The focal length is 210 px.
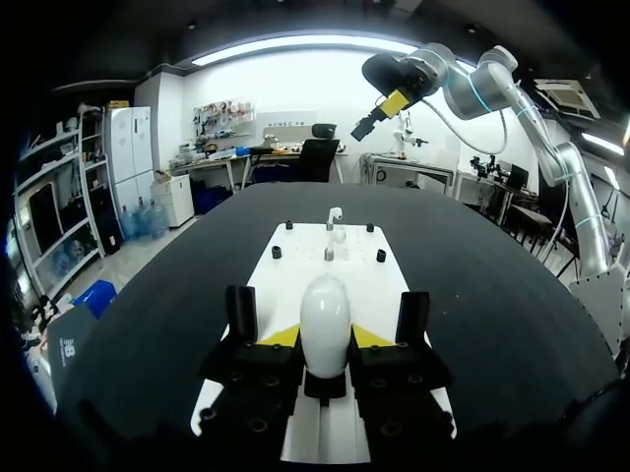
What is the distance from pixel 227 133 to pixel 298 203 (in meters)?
3.104

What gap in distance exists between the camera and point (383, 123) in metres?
2.526

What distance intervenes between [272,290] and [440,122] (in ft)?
11.328

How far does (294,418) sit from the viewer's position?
87 millimetres

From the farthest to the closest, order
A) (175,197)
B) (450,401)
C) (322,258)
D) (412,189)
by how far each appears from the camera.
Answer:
(175,197)
(412,189)
(322,258)
(450,401)

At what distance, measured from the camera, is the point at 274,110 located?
2481 millimetres

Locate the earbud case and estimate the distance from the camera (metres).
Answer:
(326,324), 0.086 metres

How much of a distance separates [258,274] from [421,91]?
0.336 meters

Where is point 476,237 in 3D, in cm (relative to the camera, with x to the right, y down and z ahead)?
(28.8, -2.0, 33.2)

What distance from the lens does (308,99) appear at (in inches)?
95.04

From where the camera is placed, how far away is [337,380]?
9.0 cm

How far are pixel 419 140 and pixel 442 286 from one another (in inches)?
102.11

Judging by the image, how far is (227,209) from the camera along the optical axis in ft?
1.359

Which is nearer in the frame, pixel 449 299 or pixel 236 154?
pixel 449 299

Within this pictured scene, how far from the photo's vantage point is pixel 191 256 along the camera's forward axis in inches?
9.67

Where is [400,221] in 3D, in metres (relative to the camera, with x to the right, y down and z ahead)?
(0.132, -0.048, 0.372)

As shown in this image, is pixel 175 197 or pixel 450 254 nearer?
pixel 450 254

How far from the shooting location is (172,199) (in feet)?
6.290
